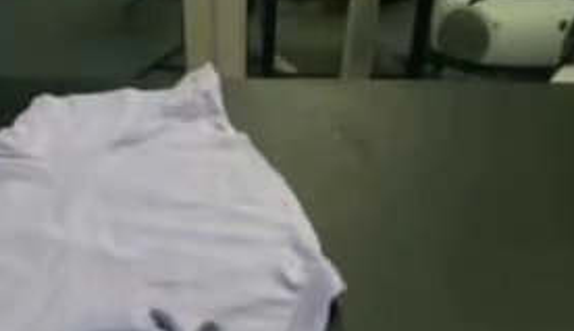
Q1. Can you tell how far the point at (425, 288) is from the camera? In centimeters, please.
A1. The point at (425, 288) sits about 36.4 centimeters away.

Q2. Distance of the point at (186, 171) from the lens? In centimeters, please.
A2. Somewhere near 44.3 centimeters.

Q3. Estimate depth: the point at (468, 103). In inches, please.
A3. I'd estimate 22.1 inches.

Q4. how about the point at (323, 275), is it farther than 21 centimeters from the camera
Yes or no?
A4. yes

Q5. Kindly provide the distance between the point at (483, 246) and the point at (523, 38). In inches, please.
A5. Looks like 98.2 inches.

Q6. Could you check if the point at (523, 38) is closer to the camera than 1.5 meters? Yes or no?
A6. no

